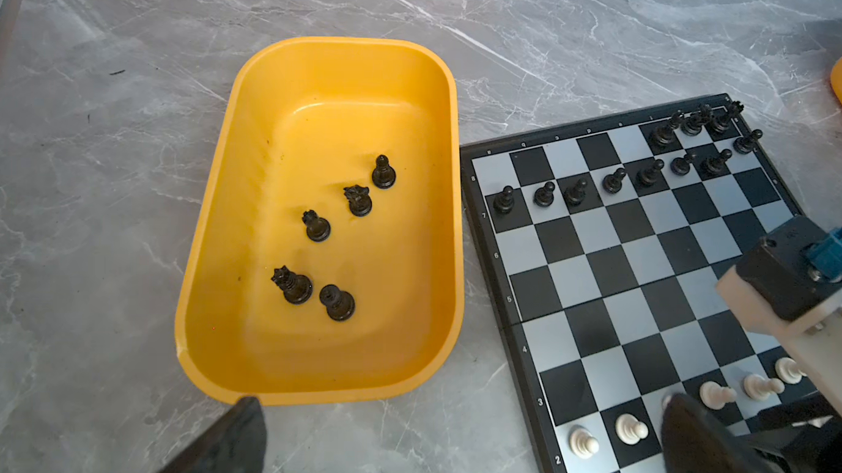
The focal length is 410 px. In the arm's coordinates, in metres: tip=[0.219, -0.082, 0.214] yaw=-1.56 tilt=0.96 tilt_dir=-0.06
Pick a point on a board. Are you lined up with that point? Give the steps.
Board: pixel (617, 322)
Where the gripper would land if lowered straight down: (434, 422)
Gap right in the image ≈ 0.130 m
Gap up in the image ≈ 0.059 m
Image right, in the arm's axes = (cos(yaw), sin(yaw)) = (cos(-1.56), sin(-1.56)) = (0.011, -1.000)
Image up, in the arm's axes = (-sin(yaw), cos(yaw)) = (1.000, 0.011)
Move = gap right × image right + gap up × image up = 0.130 × (0.011, -1.000) + 0.059 × (1.000, 0.011) = (0.060, -0.129) m
Target = tip + move = (0.219, -0.082) + (0.060, -0.129) = (0.279, -0.211) m
Distance to move = √(0.060² + (-0.129)²) = 0.142 m
Lined up (within 0.02 m)? 0.142 ≥ 0.02, so no
